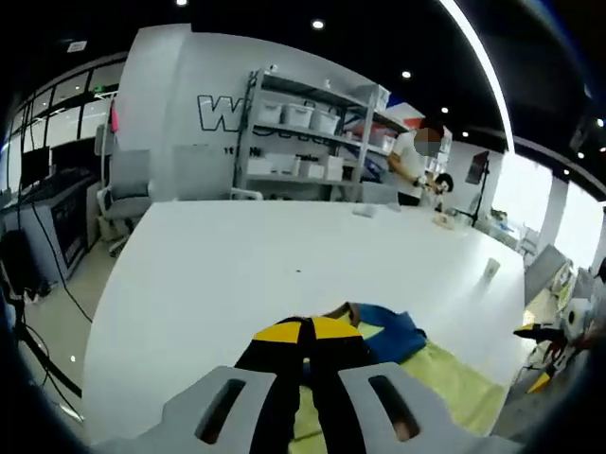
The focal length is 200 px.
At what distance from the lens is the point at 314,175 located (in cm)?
242.8

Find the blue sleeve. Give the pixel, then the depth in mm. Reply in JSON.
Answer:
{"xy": [389, 331], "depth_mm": 319}

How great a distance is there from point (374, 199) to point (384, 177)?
2.361m

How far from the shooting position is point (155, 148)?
158.0cm

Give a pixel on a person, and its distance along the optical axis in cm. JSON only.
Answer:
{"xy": [413, 166], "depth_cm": 157.4}

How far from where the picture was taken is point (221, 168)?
134.0 cm

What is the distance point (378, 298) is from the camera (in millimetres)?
435

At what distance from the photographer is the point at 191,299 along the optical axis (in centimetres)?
32.8

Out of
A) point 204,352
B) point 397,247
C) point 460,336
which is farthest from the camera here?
point 397,247

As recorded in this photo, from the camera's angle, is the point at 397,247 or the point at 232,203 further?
the point at 232,203

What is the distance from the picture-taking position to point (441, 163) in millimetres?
3841

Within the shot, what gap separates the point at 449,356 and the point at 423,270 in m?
0.368

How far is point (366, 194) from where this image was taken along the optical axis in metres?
1.420

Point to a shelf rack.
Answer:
(303,137)

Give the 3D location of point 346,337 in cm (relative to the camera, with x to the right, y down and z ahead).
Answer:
(1.8, 4.9, 7.9)

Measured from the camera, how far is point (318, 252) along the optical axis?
605 millimetres

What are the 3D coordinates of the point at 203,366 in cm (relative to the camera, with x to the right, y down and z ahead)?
(-15.0, 20.3, 21.1)

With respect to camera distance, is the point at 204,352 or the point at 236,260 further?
the point at 236,260

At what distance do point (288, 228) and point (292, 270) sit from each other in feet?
0.878

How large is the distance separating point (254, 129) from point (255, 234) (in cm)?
214.7
